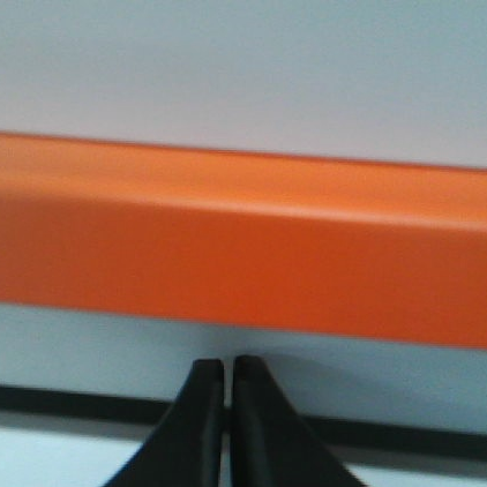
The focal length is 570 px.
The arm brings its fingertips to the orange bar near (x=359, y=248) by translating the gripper 2.2cm right, 3.9cm up and 1.2cm back.
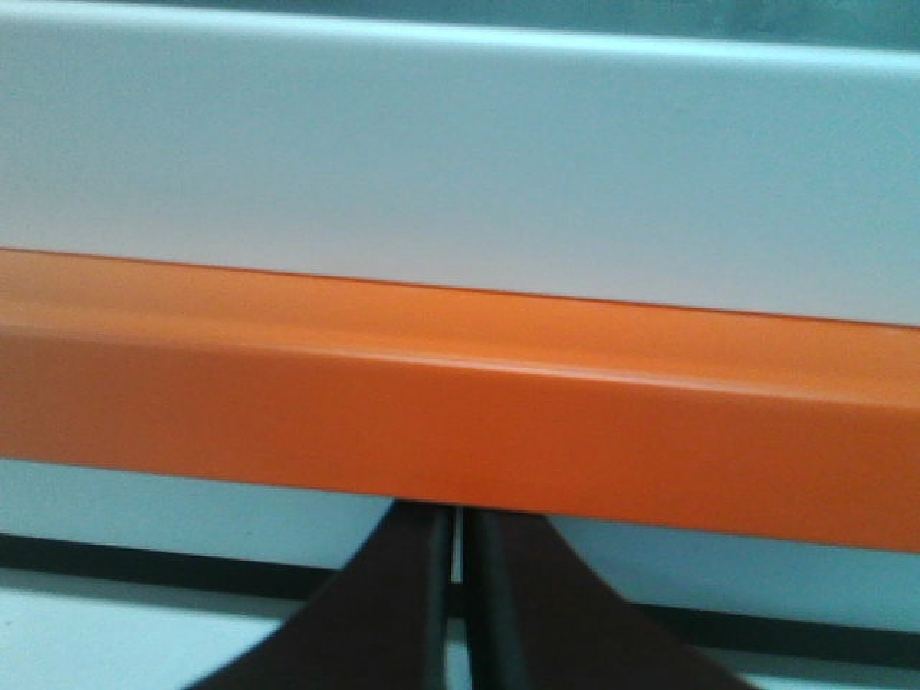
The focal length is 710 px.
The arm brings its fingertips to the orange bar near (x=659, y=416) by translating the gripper 2.4cm right, 2.9cm up and 2.4cm back.
